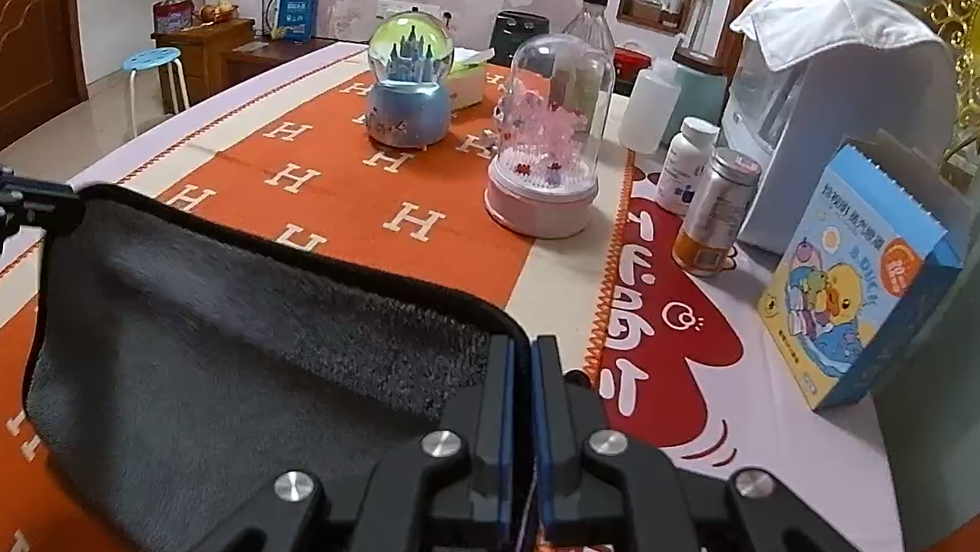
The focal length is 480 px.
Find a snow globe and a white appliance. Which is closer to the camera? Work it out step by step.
Snow globe: at (554, 101), depth ≈ 39.9 cm
White appliance: at (835, 62), depth ≈ 33.8 cm
Compare the depths: 33.8 < 39.9
Answer: white appliance
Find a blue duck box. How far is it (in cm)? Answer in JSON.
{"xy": [874, 255], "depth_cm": 26.2}
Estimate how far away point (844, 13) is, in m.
0.314
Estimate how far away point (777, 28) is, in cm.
36.7
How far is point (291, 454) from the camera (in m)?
0.167
